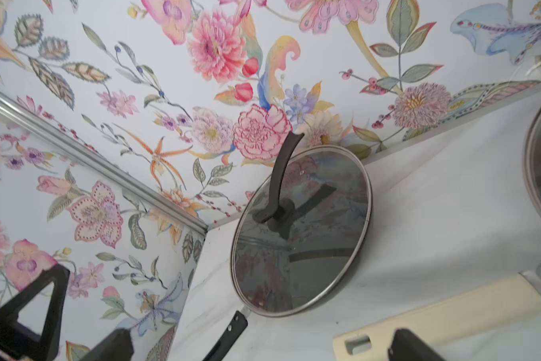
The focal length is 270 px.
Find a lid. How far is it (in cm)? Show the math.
Position in the image: (304, 221)
Edges: (253, 310), (348, 150)
Span in pixels = √((348 − 253)² + (310 − 150)²) = 186 px
Real span ≈ 29.9 cm
Depth = focal length × real span / span in pixels = 270 × 29.9 / 186 = 43.4 cm
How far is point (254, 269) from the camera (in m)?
0.49
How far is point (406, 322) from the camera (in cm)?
24.2
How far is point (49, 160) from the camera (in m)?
0.70
